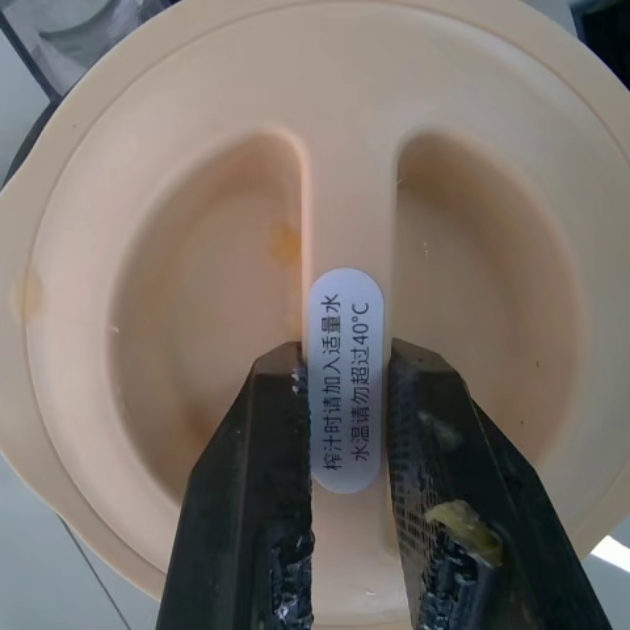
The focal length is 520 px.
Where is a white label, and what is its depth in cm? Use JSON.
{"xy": [347, 379], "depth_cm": 8.9}
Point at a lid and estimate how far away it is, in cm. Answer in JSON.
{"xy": [440, 147], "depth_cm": 9.5}
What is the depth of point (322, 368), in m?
0.089
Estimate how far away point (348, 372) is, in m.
0.089
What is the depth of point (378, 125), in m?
0.090
